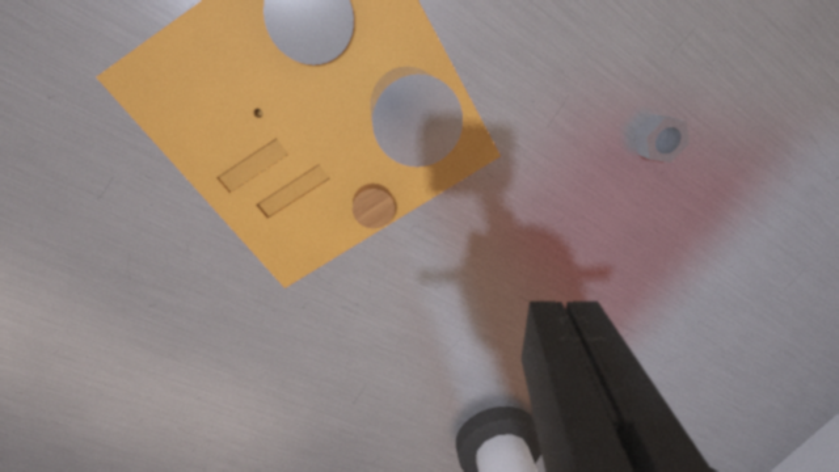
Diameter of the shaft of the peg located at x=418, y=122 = 0.052 meters
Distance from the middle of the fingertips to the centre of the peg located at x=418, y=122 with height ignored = 0.020 meters
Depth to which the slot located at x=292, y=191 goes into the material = 0.006 meters
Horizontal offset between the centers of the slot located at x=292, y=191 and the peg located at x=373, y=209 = 0.060 meters
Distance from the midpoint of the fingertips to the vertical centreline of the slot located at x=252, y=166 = 0.125 meters
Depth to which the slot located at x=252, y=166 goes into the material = 0.004 meters
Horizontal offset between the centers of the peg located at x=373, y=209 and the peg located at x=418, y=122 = 0.076 meters
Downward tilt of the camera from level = 65°
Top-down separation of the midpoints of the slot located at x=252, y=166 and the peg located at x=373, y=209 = 0.090 meters
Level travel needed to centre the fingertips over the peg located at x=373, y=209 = 0.067 meters
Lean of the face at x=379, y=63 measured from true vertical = 90°
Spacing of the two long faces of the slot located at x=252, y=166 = 0.014 meters
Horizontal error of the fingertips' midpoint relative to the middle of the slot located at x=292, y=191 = 0.107 meters
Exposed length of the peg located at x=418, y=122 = 0.067 meters
